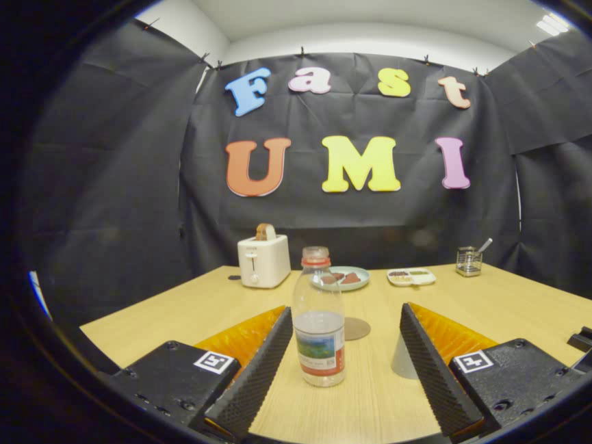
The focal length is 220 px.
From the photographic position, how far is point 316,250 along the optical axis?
232 mm

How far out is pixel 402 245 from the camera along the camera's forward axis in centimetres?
86.2

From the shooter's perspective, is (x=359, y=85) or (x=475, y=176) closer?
(x=475, y=176)

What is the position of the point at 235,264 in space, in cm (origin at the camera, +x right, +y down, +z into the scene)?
(-29.6, 22.9, 101.5)

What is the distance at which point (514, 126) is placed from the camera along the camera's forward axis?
61.2 centimetres

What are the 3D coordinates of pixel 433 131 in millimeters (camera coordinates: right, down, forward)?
(642, -514, 830)

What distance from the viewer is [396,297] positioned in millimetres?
525

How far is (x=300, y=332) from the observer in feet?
0.69

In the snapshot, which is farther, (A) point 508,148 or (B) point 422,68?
(B) point 422,68

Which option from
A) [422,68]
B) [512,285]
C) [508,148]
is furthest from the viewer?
[422,68]

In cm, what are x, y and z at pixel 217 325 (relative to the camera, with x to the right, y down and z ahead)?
(-18.7, 25.4, 41.1)

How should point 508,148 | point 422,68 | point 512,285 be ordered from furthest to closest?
1. point 422,68
2. point 508,148
3. point 512,285

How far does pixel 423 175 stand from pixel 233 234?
921 mm

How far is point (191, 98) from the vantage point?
981mm

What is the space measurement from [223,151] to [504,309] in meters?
1.28

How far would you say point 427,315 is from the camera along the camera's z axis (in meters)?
0.11

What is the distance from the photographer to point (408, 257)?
2.813ft

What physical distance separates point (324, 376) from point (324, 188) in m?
0.83

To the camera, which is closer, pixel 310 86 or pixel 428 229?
pixel 428 229

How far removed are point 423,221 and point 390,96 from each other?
76.3cm

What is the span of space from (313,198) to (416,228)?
47.2cm

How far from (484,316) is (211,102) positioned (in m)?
1.55

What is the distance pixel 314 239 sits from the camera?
93.1 centimetres
